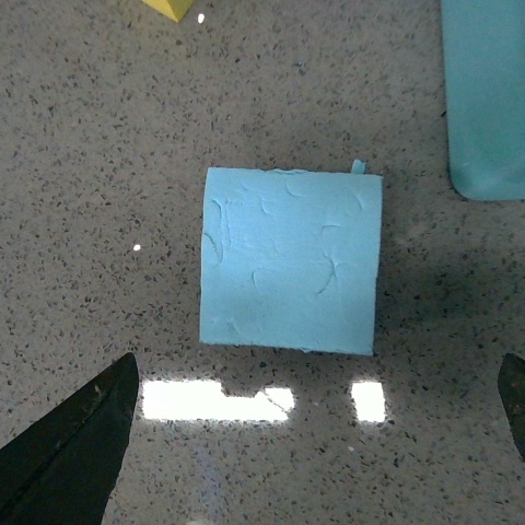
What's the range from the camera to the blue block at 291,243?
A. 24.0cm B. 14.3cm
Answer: B.
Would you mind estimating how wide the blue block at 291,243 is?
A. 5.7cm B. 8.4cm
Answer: A.
